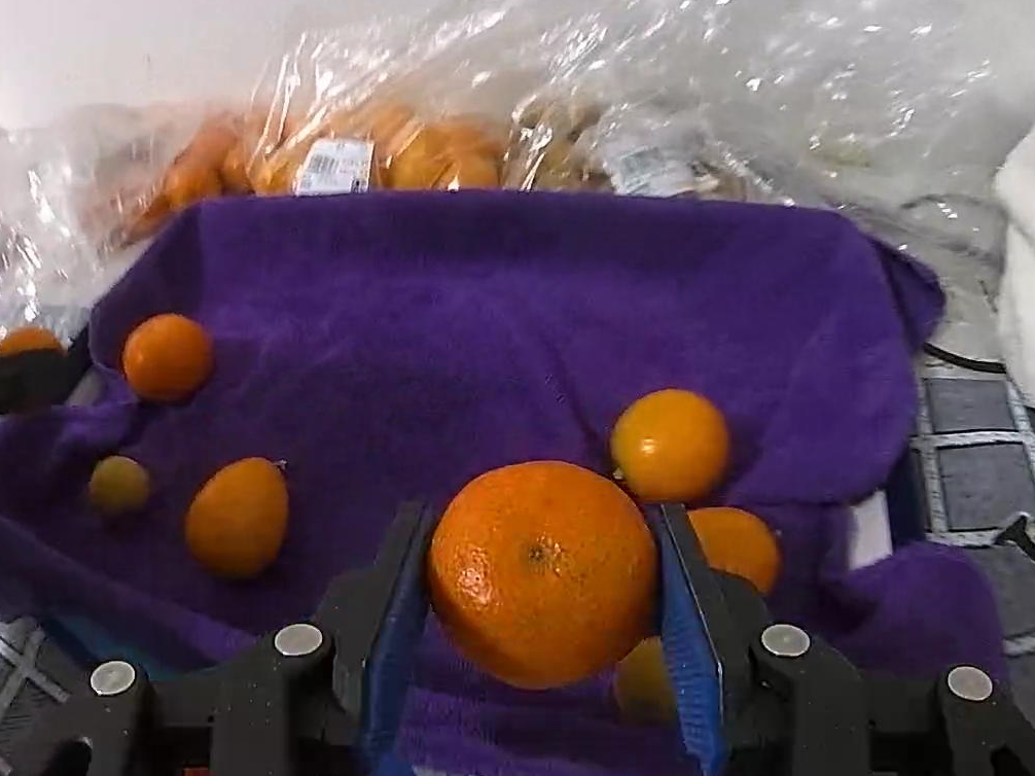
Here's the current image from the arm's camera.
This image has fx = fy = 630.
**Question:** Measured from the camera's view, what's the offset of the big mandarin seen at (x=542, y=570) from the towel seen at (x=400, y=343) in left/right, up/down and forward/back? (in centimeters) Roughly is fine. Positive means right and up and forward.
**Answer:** [+6, -4, -16]

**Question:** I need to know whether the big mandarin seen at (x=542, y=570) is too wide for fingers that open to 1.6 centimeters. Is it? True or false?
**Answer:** True.

